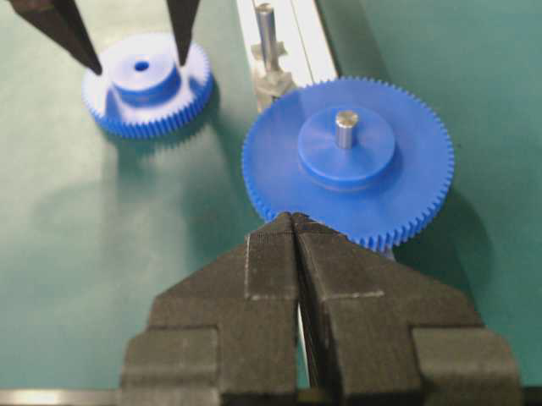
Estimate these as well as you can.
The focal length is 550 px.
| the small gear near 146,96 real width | 3.8 in |
